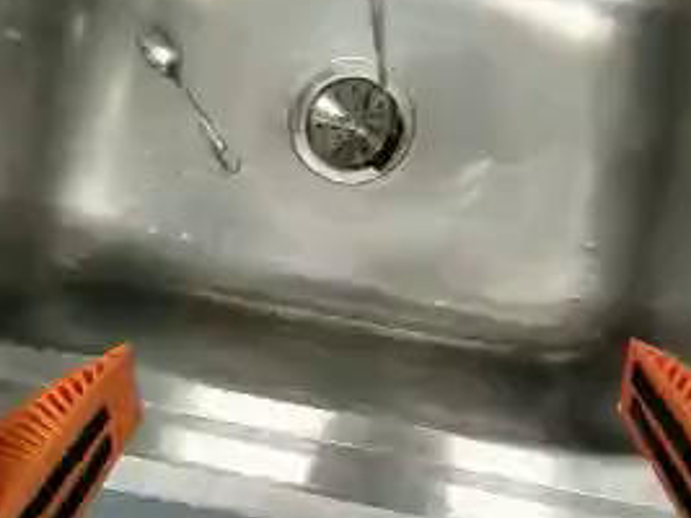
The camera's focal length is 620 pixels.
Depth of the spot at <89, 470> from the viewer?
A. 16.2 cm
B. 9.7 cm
A.
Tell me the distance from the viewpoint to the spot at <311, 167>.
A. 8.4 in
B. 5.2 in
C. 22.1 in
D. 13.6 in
C.
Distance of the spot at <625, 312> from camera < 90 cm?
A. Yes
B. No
A.
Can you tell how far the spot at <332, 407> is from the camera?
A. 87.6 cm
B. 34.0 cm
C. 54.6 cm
B.
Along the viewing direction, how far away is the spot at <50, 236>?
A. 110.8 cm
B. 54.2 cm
B.
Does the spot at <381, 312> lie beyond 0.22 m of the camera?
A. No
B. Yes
B.
